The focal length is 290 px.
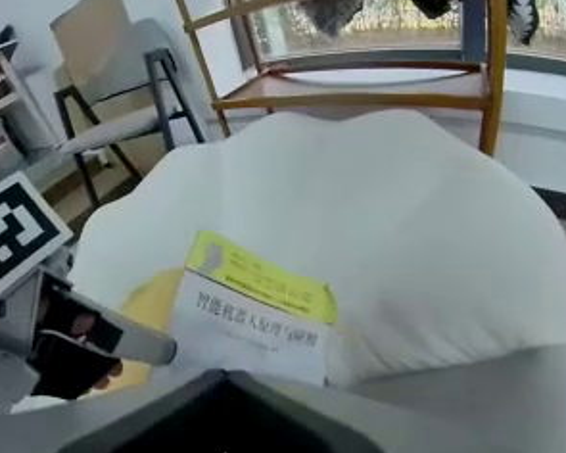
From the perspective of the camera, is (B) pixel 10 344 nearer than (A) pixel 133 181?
Yes

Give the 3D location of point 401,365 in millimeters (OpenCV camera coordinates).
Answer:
(146, 163, 325)

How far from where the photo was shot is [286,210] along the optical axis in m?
0.558

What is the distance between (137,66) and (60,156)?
1.053 m

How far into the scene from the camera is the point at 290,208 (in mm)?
554

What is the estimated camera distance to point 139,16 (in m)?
0.979

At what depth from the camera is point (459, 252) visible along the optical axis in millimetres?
342

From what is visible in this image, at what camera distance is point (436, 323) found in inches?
12.96

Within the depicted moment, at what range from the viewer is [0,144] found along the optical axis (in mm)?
1504

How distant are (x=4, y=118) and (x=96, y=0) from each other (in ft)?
4.808

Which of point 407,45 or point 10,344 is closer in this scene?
point 10,344

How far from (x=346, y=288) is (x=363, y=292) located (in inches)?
1.47

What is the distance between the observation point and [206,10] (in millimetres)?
971

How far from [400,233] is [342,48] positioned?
115.1 centimetres

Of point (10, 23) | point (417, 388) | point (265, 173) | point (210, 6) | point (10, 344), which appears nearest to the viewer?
point (10, 344)

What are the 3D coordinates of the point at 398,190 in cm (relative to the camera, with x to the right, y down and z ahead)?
(17.5, -5.3, 43.8)

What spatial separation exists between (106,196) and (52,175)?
0.567 metres

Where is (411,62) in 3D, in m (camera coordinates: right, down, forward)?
(0.353, -0.428, 0.705)

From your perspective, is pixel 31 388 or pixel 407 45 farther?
pixel 407 45

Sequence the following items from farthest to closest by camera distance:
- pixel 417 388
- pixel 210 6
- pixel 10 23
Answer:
pixel 10 23 → pixel 210 6 → pixel 417 388

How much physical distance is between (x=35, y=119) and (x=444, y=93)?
2130 millimetres

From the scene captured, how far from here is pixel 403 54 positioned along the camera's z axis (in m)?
1.056

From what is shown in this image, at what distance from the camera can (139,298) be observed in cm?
51.6
